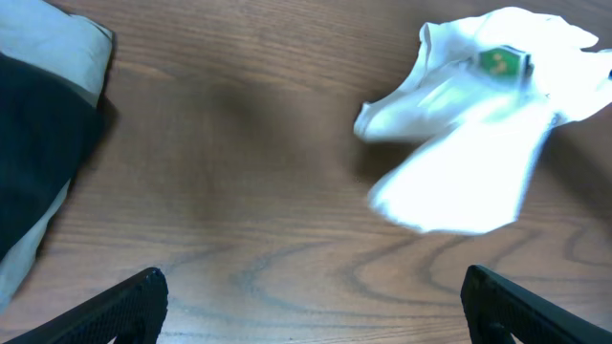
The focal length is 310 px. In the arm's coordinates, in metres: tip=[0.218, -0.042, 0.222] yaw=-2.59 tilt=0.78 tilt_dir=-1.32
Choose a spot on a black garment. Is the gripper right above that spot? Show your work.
Black garment: pixel (52, 124)
Where the gripper would land: (241, 268)
Offset right in the picture ≈ -0.158 m
Offset up in the picture ≈ 0.106 m
Picture right, in the arm's axes = (cos(yaw), sin(yaw)) = (cos(-2.59), sin(-2.59)) = (-0.852, -0.524)
Picture up, in the arm's axes = (-sin(yaw), cos(yaw)) = (0.524, -0.852)
Move = offset right × picture right + offset up × picture up = -0.158 × (-0.852, -0.524) + 0.106 × (0.524, -0.852) = (0.190, -0.008) m
Target = tip + move = (0.218, -0.042) + (0.190, -0.008) = (0.408, -0.050) m
Distance to move = √(0.190² + (-0.008)²) = 0.190 m
Lined up (within 0.02 m)? 0.190 ≥ 0.02, so no
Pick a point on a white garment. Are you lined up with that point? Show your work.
White garment: pixel (54, 39)
Where the gripper would land: (241, 268)
Offset right in the picture ≈ -0.182 m
Offset up in the picture ≈ 0.194 m
Picture right, in the arm's axes = (cos(yaw), sin(yaw)) = (cos(-2.59), sin(-2.59)) = (-0.852, -0.524)
Picture up, in the arm's axes = (-sin(yaw), cos(yaw)) = (0.524, -0.852)
Move = offset right × picture right + offset up × picture up = -0.182 × (-0.852, -0.524) + 0.194 × (0.524, -0.852) = (0.257, -0.070) m
Target = tip + move = (0.218, -0.042) + (0.257, -0.070) = (0.475, -0.112) m
Distance to move = √(0.257² + (-0.070)²) = 0.266 m
Lined up (within 0.02 m)? 0.266 ≥ 0.02, so no
